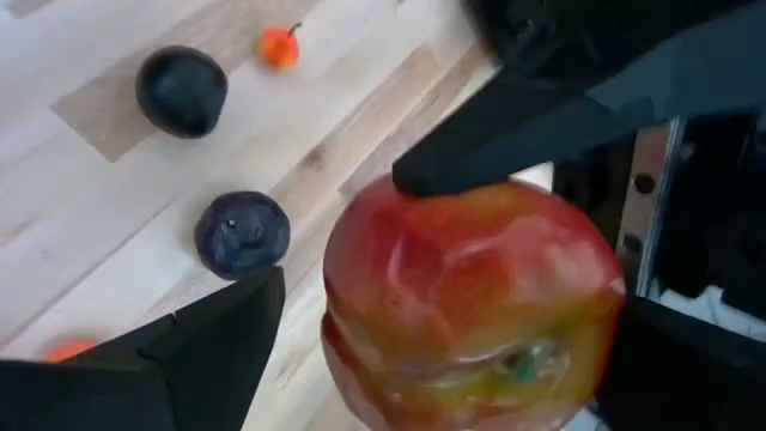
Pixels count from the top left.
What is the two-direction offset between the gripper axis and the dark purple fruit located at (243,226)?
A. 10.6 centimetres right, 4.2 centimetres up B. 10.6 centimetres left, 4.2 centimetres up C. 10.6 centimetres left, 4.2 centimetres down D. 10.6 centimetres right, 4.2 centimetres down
C.
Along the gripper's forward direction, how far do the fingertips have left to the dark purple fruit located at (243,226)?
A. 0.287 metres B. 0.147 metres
B.
